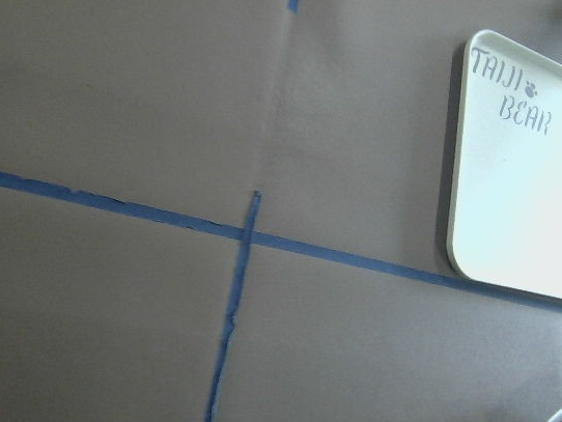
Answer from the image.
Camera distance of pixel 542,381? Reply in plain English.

The range from the camera to pixel 542,381 is 52.2 cm.

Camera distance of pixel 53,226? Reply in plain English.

The range from the camera to pixel 53,226 is 30.1 cm.

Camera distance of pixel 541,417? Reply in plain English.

The range from the camera to pixel 541,417 is 51.4 cm.

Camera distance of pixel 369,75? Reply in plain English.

The range from the camera to pixel 369,75 is 44.6 cm.

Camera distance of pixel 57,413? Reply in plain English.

The range from the camera to pixel 57,413 is 28.9 cm.

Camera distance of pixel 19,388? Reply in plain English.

The range from the camera to pixel 19,388 is 28.0 cm.

